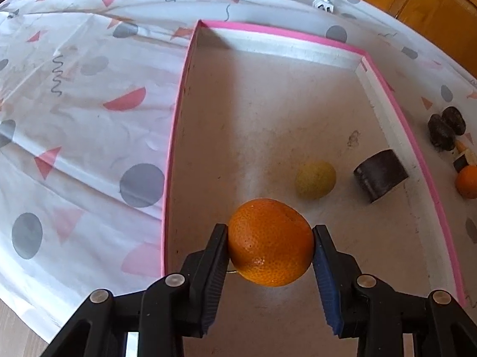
Measured from the camera, the yellow fruit is 0.16 m away.
Side to side, the width of the yellow fruit is about 0.03 m.
The range from the camera to the pink box is 0.20 m.
The orange has a depth from the camera of 0.10 m.
The breadth of the orange is about 0.04 m.
